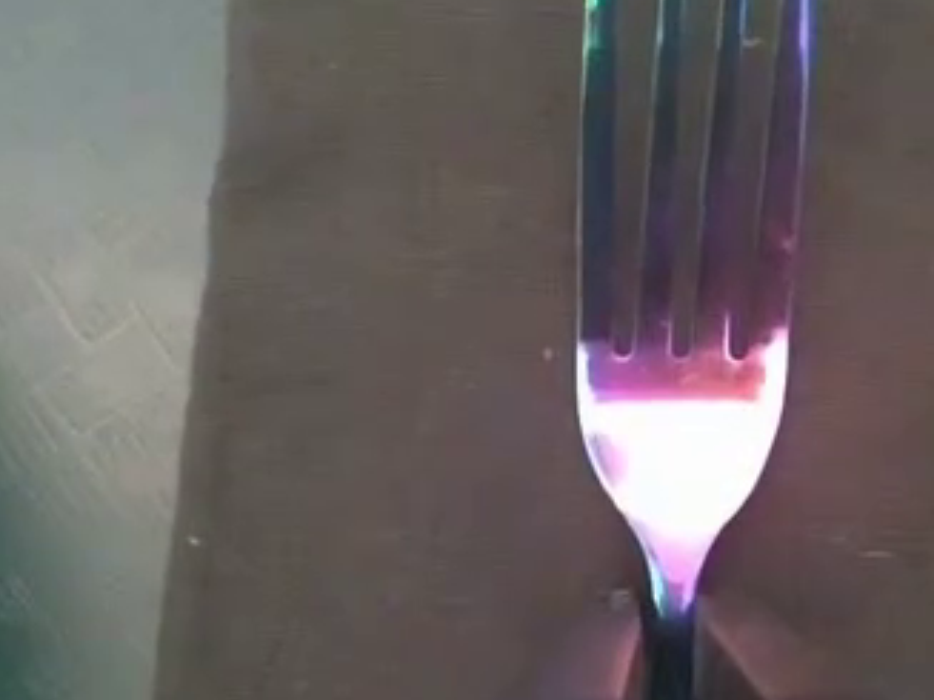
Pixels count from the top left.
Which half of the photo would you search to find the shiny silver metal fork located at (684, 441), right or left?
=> right
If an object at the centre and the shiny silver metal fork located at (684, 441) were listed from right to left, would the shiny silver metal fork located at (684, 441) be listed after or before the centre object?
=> before
